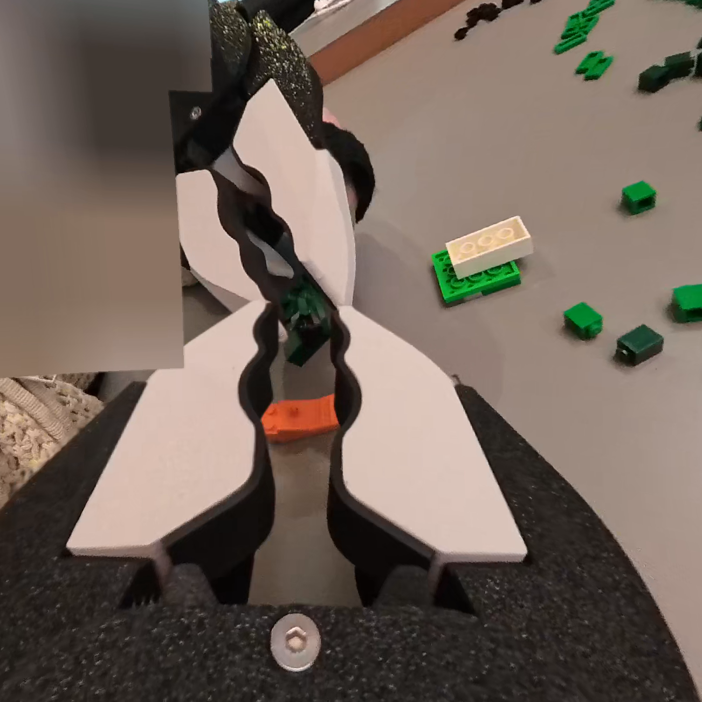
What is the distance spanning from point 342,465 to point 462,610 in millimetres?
27

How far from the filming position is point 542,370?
0.172 meters

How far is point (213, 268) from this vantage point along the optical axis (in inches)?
6.29

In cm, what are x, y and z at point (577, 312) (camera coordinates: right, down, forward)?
(8.1, -1.4, 17.0)

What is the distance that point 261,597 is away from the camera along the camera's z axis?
16.1 centimetres

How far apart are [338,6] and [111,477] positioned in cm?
55.1

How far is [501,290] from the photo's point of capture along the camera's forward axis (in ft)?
0.657

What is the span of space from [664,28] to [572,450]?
25.7cm

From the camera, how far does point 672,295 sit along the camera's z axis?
16.9 centimetres

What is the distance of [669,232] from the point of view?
0.185 meters

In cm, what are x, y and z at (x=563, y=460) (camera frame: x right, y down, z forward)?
(6.7, 3.5, 15.1)

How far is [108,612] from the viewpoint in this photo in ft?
0.172

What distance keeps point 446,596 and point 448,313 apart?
0.151 metres

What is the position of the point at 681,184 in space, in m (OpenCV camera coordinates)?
(0.133, -0.069, 0.196)

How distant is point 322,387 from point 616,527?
4.72 inches

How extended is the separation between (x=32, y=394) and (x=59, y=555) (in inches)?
6.44

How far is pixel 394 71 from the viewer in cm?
38.1

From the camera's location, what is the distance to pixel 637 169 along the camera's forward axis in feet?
0.688
